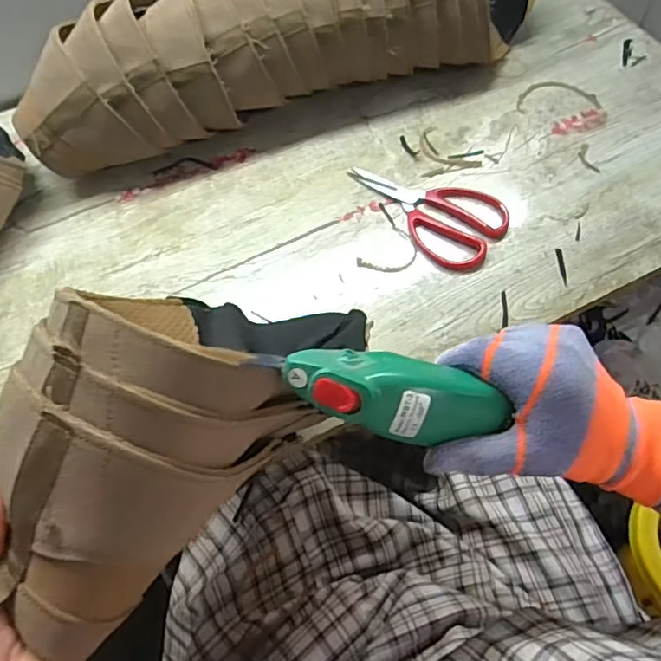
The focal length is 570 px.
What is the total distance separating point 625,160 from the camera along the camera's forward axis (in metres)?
0.653

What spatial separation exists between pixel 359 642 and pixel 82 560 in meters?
0.261

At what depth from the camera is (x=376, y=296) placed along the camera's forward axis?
0.588 m

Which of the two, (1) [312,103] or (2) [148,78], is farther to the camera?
(1) [312,103]

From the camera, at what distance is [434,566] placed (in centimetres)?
52.4

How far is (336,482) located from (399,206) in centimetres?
31.2

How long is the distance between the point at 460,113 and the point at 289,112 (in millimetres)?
221

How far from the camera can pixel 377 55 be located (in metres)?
0.681

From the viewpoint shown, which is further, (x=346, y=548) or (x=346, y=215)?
(x=346, y=215)

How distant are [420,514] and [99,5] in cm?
62.5

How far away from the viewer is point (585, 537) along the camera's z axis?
508mm

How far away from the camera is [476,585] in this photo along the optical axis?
1.625ft

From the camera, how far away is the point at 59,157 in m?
0.655

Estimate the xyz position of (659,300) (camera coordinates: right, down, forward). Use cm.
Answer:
(69.8, -6.4, 117.6)

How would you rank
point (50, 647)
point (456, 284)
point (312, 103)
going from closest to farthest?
point (50, 647), point (456, 284), point (312, 103)

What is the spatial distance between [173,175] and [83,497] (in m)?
0.507

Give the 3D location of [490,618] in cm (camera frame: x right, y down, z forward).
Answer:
(12.5, 22.3, 44.6)

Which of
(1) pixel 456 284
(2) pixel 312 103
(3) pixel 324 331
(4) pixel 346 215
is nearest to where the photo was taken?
(3) pixel 324 331

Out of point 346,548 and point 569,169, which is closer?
point 346,548

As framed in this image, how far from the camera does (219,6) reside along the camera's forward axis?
0.617m

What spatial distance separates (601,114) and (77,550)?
727 mm

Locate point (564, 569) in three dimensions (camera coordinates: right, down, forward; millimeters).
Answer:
(198, 201, 480)

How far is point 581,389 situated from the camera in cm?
30.3
